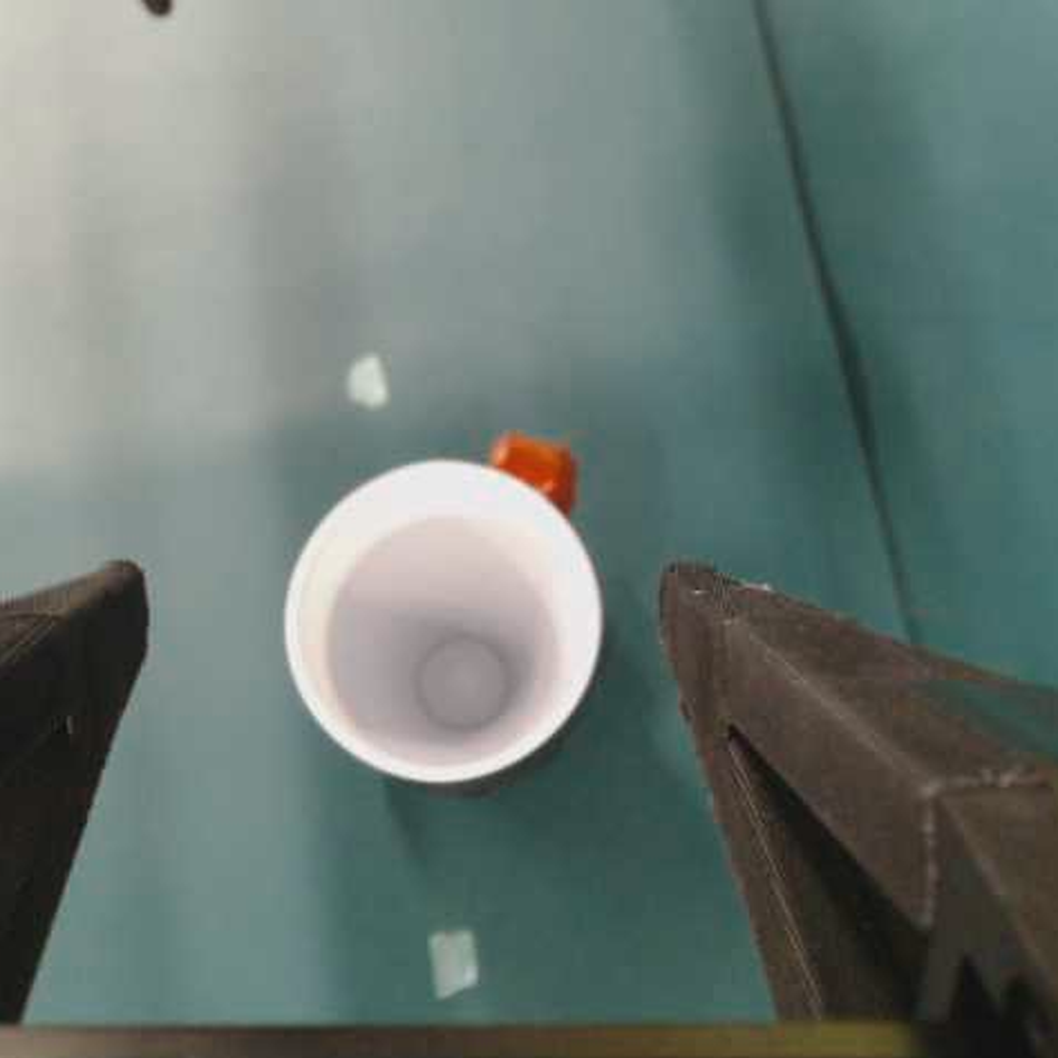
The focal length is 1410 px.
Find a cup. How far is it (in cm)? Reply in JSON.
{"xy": [444, 593], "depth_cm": 40.0}
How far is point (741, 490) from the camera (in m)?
0.441
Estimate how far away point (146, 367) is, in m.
0.466
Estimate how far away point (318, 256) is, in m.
0.472
